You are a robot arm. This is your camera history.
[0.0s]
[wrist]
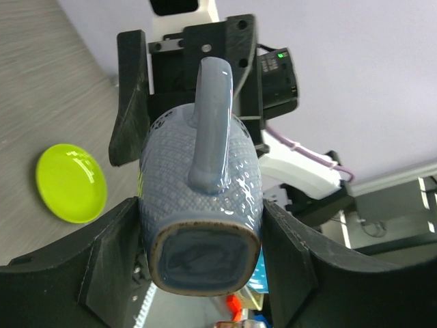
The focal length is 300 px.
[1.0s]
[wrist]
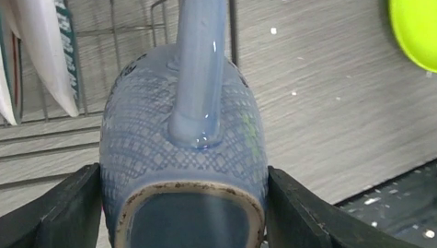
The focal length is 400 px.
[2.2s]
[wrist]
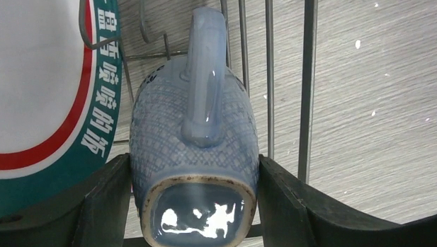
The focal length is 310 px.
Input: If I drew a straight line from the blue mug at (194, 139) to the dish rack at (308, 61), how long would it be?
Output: 15.8 cm
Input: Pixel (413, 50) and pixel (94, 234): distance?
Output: 26.6 cm
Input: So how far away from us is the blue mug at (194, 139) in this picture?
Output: 11.8 cm
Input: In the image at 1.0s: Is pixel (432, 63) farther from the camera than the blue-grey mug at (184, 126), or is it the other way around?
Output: pixel (432, 63)
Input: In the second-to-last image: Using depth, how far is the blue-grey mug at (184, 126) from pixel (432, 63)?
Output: 38.6 cm
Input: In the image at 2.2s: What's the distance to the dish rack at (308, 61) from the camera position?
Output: 24.4 cm
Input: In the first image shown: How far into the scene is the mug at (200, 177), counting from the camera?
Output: 11.8 cm
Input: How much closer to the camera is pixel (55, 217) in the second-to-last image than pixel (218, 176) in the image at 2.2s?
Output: 2.2 cm
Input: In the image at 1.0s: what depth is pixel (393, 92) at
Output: 42.5 cm
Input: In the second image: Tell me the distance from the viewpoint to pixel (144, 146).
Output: 12.1 cm
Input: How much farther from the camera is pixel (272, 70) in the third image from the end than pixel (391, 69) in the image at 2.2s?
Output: 5.0 cm
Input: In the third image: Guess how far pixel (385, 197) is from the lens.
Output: 30.0 cm
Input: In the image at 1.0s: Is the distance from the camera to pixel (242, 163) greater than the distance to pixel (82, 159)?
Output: no
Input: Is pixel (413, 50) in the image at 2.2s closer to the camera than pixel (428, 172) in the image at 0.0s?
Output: yes
